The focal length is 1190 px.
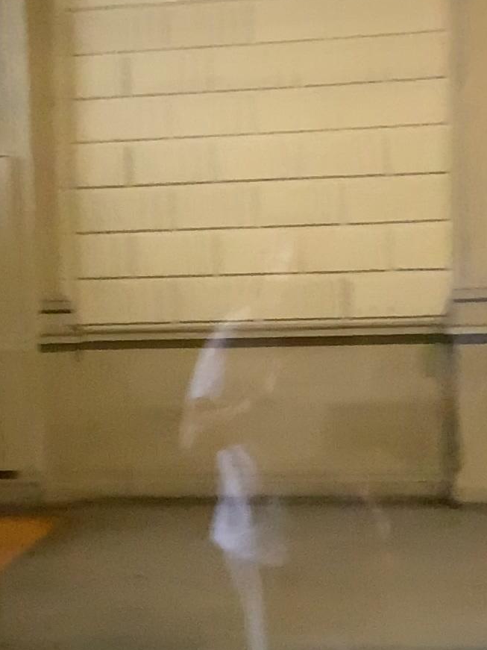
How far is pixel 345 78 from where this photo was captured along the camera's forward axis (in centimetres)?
144

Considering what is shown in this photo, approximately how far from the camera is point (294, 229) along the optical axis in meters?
1.43

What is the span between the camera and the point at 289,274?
4.70 ft

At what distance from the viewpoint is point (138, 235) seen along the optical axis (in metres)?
1.44

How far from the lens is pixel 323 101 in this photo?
1.44 metres

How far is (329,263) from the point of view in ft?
4.70

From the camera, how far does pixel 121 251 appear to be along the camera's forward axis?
1.44 meters

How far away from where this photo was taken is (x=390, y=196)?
4.69 feet
